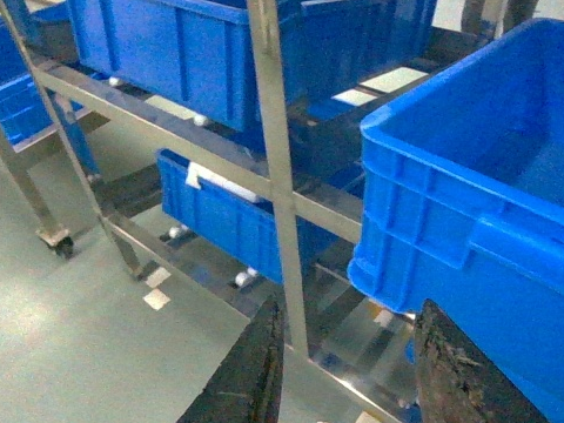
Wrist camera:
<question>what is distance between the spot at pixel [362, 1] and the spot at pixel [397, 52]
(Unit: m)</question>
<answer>0.271 metres</answer>
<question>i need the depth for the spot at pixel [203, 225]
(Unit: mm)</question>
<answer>1101 millimetres</answer>
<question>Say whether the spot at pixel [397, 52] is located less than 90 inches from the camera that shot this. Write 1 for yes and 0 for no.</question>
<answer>1</answer>
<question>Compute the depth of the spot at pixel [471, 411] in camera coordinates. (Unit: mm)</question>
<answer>70 millimetres</answer>
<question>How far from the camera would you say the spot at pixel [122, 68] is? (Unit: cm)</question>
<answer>82.8 centimetres</answer>
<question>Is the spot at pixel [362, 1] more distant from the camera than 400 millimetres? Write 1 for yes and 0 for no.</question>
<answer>1</answer>
